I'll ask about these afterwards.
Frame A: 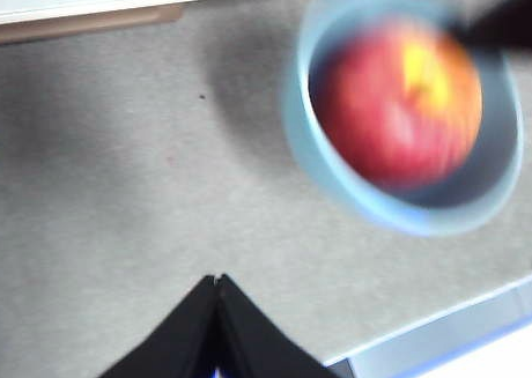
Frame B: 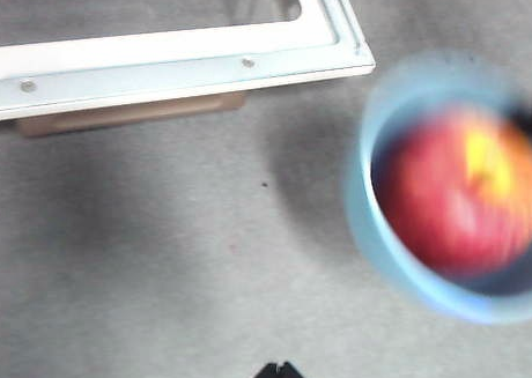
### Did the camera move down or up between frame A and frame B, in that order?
Up.

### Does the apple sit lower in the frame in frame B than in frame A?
Yes.

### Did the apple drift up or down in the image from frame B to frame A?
Up.

